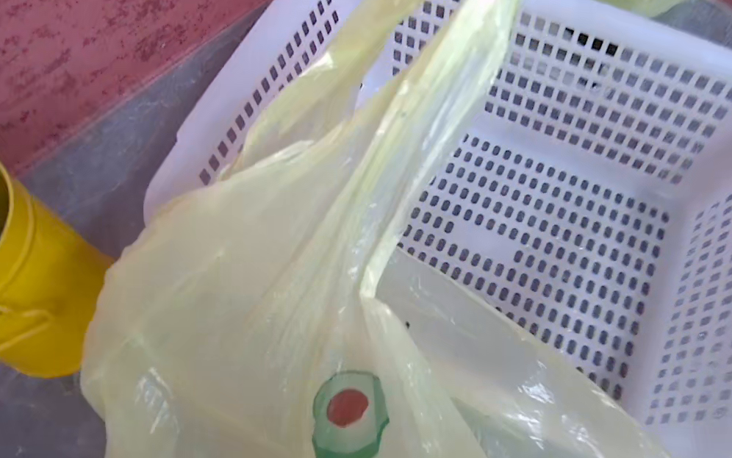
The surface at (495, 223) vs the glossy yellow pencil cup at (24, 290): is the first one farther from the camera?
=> yes
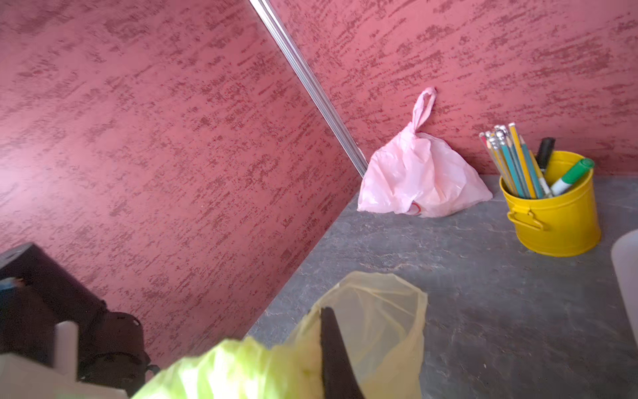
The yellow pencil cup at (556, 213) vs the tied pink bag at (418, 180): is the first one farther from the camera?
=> no
